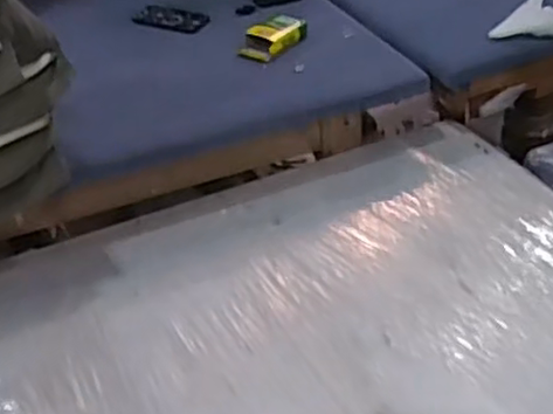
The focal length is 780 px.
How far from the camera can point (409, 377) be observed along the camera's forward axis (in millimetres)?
1038

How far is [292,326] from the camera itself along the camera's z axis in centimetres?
112.1

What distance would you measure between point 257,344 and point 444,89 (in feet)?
2.160

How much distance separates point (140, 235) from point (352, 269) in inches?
14.32

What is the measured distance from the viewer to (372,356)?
3.506 feet

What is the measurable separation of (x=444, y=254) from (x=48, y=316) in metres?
0.619

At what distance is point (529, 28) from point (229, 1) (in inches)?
25.35

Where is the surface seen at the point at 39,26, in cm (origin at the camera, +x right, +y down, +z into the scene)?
(-33.8, -25.7, 109.4)

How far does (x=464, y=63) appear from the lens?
4.834 feet

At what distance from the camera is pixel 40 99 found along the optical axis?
43.40 inches

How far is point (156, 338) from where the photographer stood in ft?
3.649

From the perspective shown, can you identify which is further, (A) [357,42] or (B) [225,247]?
(A) [357,42]

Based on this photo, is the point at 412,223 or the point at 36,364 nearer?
the point at 36,364

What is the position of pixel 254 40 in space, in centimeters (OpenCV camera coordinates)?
(-4.3, -32.5, 150.1)

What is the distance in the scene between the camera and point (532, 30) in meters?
1.503

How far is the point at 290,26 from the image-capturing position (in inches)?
60.10

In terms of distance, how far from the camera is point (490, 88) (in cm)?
152.5

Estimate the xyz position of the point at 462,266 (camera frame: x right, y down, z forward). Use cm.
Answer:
(28.9, 9.2, 121.2)

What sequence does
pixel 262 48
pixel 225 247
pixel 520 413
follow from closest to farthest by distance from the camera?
pixel 520 413 → pixel 225 247 → pixel 262 48

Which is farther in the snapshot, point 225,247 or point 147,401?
point 225,247

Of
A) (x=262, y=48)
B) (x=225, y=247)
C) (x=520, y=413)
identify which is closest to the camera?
(x=520, y=413)

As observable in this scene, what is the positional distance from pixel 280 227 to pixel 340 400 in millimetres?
370

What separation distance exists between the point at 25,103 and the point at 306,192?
515 millimetres
